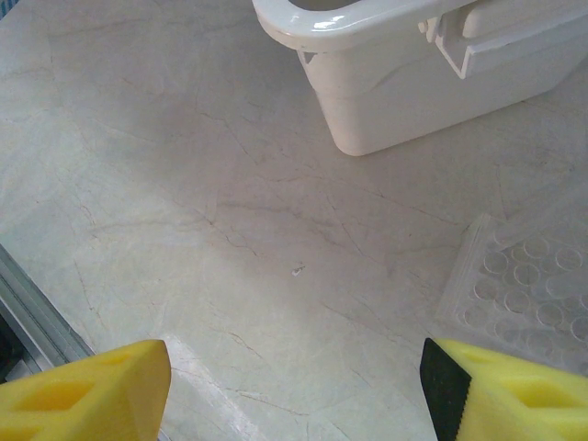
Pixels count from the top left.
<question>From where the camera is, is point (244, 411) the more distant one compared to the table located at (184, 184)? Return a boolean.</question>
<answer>False</answer>
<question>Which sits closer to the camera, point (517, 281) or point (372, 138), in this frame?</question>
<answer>Point (517, 281).</answer>
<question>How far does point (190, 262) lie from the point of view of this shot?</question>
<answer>About 31.4 cm.</answer>
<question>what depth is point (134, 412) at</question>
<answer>About 7.5 cm.</answer>
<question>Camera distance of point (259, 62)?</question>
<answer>About 35.7 cm.</answer>
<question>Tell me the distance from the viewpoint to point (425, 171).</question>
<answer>About 29.2 cm.</answer>
